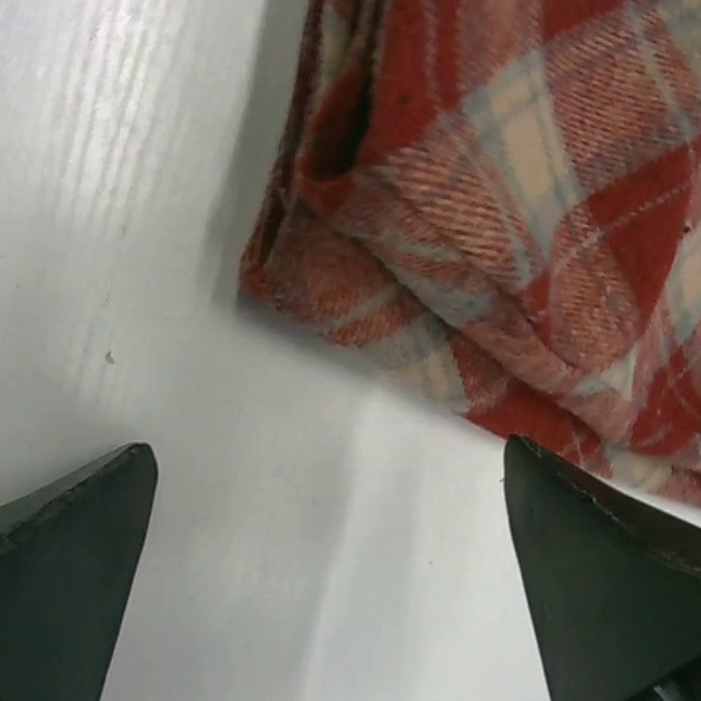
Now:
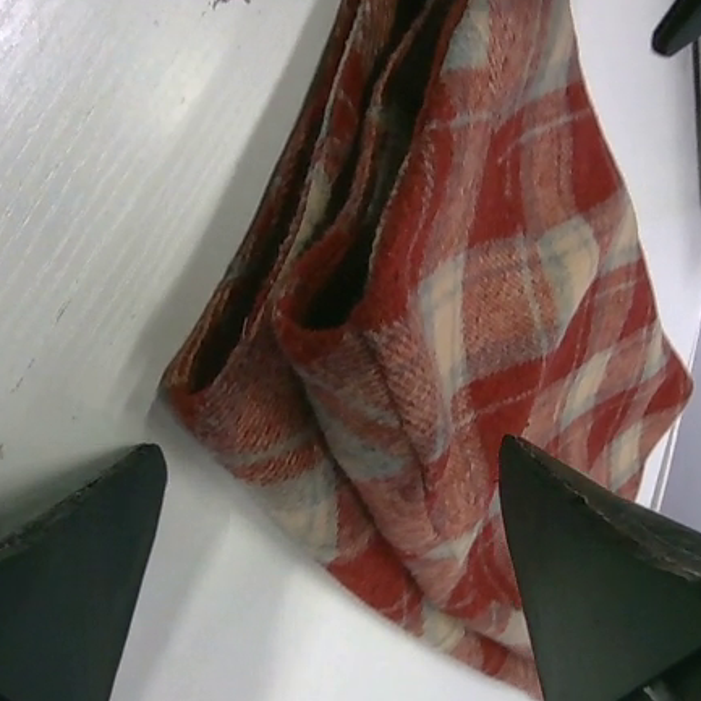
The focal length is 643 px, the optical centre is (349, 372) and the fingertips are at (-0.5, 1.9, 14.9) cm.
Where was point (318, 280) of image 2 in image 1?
[334, 130]
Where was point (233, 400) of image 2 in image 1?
[293, 271]
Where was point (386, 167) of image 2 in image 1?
out of view
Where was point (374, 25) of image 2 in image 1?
out of view
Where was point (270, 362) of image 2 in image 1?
[320, 226]
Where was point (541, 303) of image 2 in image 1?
[673, 79]
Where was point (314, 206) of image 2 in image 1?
[331, 53]
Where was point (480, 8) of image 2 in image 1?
out of view
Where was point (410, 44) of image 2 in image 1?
out of view
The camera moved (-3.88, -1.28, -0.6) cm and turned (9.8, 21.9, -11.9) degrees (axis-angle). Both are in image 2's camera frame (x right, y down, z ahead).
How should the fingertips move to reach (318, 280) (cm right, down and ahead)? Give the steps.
Match in image 1: (334, 130)
Lens distortion: small
Without the rotation = (334, 130) rotated by (-9.8, -21.9, 11.9) degrees = (124, 213)
Shift in x = 124 − 318 = -194 px
Pixels from centre = 124 − 349 = -225 px
Depth = (focal length × move right − pixels from centre × move ahead) / shift = (643 × (-3.88) − (-225) × (-0.6)) / (-194) = (-2494.84 − 135) / (-194) = -2629.84 / (-194) = 13.6 cm
Right of the camera = (x − centre x) × depth / focal length = (318 − 349) × 13.6 / 643 = -0.7 cm
Down from the camera = (y − centre y) × depth / focal length = (280 − 372) × 13.6 / 643 = -1.9 cm
From the fingertips = (right, down, depth) − fingertips = (-0.7, -1.9, 13.6) − (-0.5, 1.9, 14.9) = (-0.2, -3.8, -1.3) cm
Between the fingers? no
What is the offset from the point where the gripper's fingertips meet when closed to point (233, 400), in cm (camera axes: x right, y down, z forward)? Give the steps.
Match in image 1: (293, 271)
Lens distortion: small
Without the rotation = (293, 271) rotated by (-9.8, -21.9, 11.9) degrees = (41, 340)
Shift in x = 41 − 233 = -192 px
Pixels from centre = 41 − 349 = -308 px
Depth = (focal length × move right − pixels from centre × move ahead) / shift = (643 × (-3.88) − (-308) × (-0.6)) / (-192) = (-2494.84 − 184.8) / (-192) = -2679.64 / (-192) = 14.0 cm
Right of the camera = (x − centre x) × depth / focal length = (233 − 349) × 14.0 / 643 = -2.5 cm
Down from the camera = (y − centre y) × depth / focal length = (400 − 372) × 14.0 / 643 = 0.6 cm
From the fingertips = (right, down, depth) − fingertips = (-2.5, 0.6, 14.0) − (-0.5, 1.9, 14.9) = (-2.0, -1.3, -0.9) cm
Between the fingers? maybe
